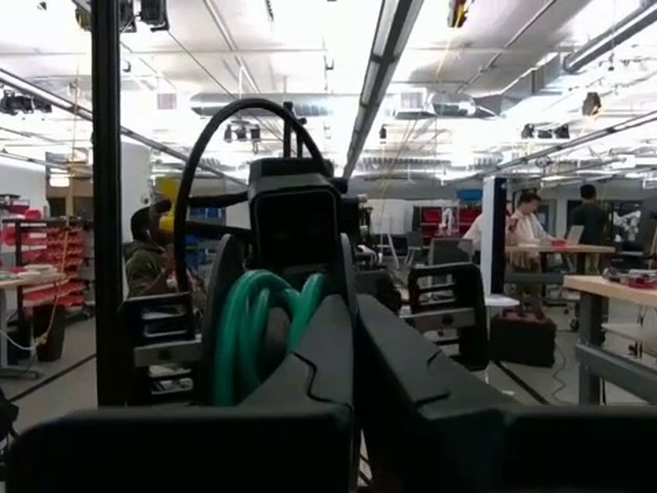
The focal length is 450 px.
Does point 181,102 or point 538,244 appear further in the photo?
point 181,102

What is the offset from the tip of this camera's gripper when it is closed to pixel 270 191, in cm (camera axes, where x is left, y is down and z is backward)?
(3.6, -4.7, -12.8)

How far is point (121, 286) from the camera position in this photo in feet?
2.337

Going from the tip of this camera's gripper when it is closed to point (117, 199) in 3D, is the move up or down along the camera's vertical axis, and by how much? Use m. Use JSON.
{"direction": "up", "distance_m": 0.094}

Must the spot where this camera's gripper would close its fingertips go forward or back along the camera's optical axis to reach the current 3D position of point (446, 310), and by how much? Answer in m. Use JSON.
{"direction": "forward", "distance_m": 0.135}

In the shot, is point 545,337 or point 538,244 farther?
point 538,244

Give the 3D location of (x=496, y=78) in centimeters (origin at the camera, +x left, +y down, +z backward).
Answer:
(-189.8, -190.7, -510.1)

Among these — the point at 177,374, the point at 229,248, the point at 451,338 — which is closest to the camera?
the point at 229,248

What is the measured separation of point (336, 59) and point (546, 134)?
8.916 ft

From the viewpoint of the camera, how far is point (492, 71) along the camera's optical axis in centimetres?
490.5

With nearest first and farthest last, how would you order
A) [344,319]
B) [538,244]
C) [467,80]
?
[344,319] < [538,244] < [467,80]

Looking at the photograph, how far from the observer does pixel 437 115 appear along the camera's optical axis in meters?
5.382

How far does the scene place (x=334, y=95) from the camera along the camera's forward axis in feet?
17.277

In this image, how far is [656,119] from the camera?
16.722 feet

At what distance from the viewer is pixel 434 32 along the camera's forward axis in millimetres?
4078

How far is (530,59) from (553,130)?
1113 mm

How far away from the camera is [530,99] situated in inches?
206.99

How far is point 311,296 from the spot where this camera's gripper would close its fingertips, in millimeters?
12

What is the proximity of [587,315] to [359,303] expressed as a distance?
2248mm

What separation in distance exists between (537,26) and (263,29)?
243.7 cm

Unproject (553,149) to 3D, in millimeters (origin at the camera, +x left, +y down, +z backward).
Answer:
(-2662, -1146, -5366)

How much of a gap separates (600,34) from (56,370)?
5.393 m

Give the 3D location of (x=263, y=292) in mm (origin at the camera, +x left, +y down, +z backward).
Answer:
(17, 12, -117)

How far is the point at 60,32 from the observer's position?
3.584 metres

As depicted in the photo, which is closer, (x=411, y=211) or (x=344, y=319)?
(x=344, y=319)

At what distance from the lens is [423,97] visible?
538.3cm

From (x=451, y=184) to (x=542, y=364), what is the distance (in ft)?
8.112
